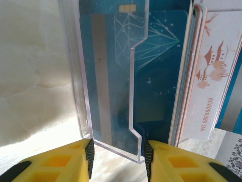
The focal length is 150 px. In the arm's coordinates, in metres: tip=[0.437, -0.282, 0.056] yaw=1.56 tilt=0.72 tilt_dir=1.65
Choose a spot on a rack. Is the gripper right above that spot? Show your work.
Rack: pixel (109, 114)
Going straight down, the gripper lands at: (119, 146)
Gap right in the image ≈ -0.002 m
Gap up in the image ≈ 0.022 m
Image right, in the arm's axes = (cos(yaw), sin(yaw)) = (cos(1.56), sin(1.56)) = (0.011, 1.000)
Image up, in the arm's axes = (-sin(yaw), cos(yaw)) = (-1.000, 0.011)
Move = gap right × image right + gap up × image up = -0.002 × (0.011, 1.000) + 0.022 × (-1.000, 0.011) = (-0.022, -0.002) m
New position = tip + move = (0.437, -0.282) + (-0.022, -0.002) = (0.415, -0.284) m
Length of the move = √((-0.022)² + (-0.002)²) = 0.022 m
Lined up (within 0.02 m)? 0.022 ≥ 0.02, so no
